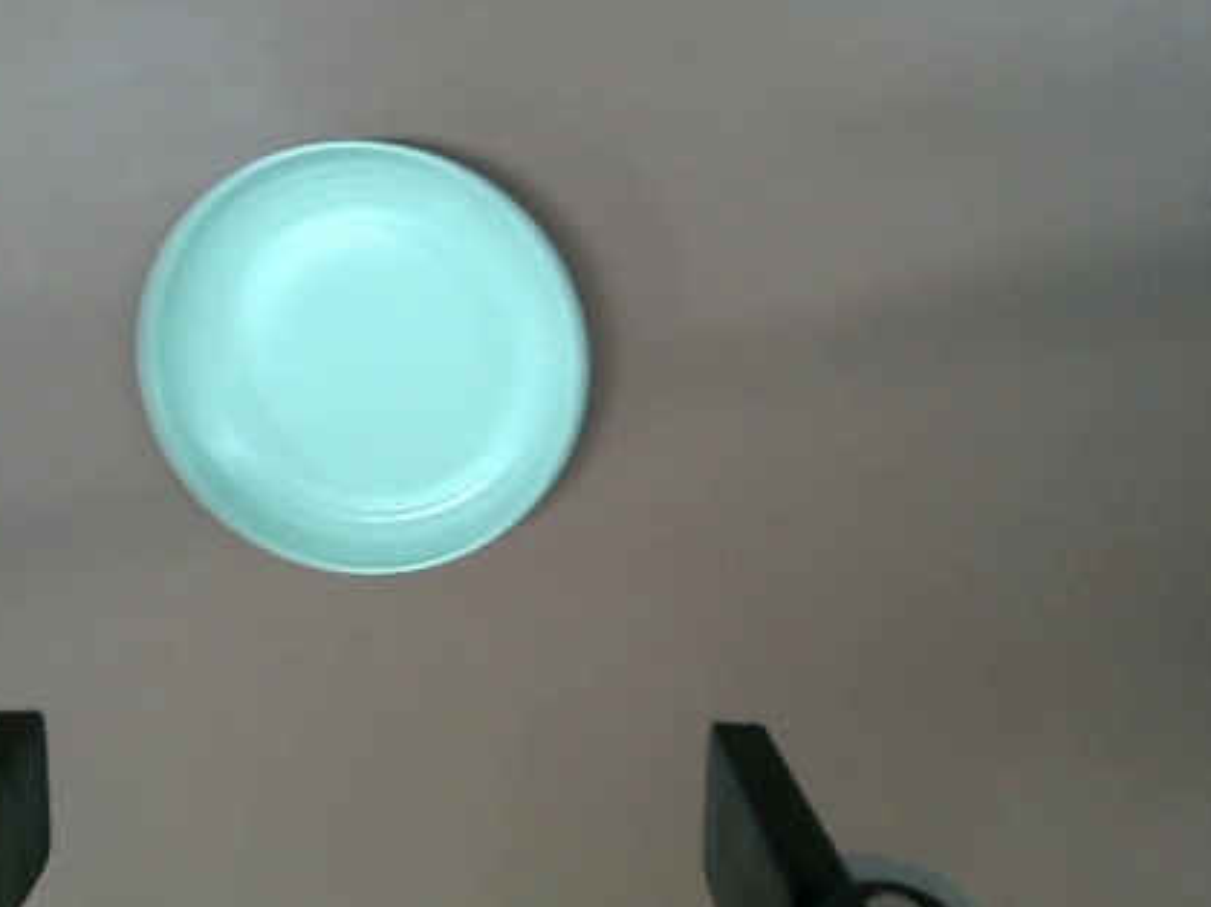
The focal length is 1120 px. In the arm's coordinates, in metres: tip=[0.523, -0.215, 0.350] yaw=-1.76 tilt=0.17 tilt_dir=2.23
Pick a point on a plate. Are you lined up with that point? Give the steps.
Plate: pixel (362, 348)
Going straight down, the gripper lands at: (517, 322)
Gap right in the image ≈ -0.071 m
Gap up in the image ≈ -0.013 m
Image right, in the arm's axes = (cos(yaw), sin(yaw)) = (cos(-1.76), sin(-1.76)) = (-0.188, -0.982)
Image up, in the arm's axes = (-sin(yaw), cos(yaw)) = (0.982, -0.188)
Move = gap right × image right + gap up × image up = -0.071 × (-0.188, -0.982) + (-0.013) × (0.982, -0.188) = (0.001, 0.072) m
New position = tip + move = (0.523, -0.215) + (0.001, 0.072) = (0.524, -0.143) m
Length of the move = √(0.001² + 0.072²) = 0.072 m
Lined up (within 0.02 m)? 0.072 ≥ 0.02, so no
